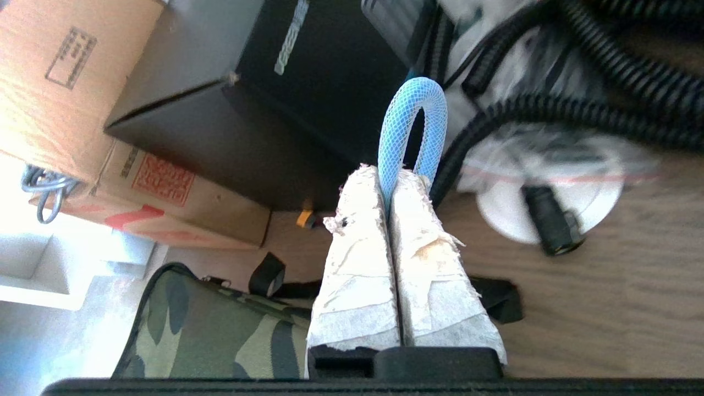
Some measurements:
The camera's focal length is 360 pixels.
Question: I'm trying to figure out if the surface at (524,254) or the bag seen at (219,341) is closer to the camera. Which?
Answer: The bag seen at (219,341).

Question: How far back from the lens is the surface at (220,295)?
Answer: About 11.1 inches.

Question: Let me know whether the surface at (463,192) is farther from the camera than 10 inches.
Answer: Yes.

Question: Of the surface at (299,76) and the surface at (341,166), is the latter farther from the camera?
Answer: Yes.

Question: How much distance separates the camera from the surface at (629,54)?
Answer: About 11.1 inches.

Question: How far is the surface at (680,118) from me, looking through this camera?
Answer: About 9.9 inches.

